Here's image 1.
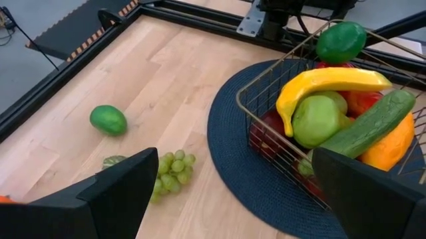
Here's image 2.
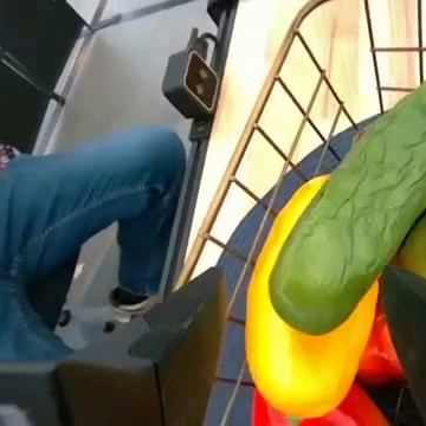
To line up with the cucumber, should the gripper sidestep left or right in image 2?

Right.

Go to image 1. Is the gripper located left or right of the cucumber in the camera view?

Left.

